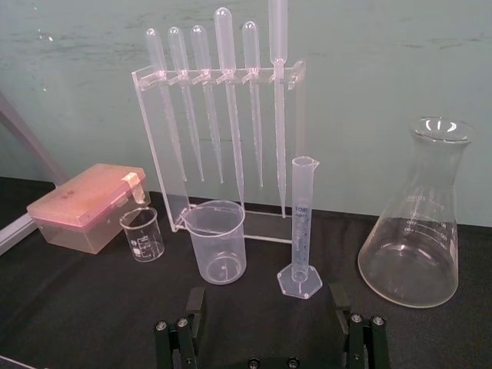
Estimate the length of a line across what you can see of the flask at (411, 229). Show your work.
Actual size ≈ 16.3 cm
Edges: (404, 306), (423, 117)
Apparent size = √((423 - 404)² + (306 - 117)²) = 190 px
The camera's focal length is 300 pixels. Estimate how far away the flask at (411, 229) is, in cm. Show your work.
Depth = focal length × actual size / apparent size = 300 × 16.3 / 190 = 25.7 cm
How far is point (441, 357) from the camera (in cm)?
22.7
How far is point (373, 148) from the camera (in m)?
0.571
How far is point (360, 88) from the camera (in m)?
0.524
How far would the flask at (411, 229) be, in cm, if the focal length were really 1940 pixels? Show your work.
Depth = focal length × actual size / apparent size = 1940 × 16.3 / 190 = 166.4 cm
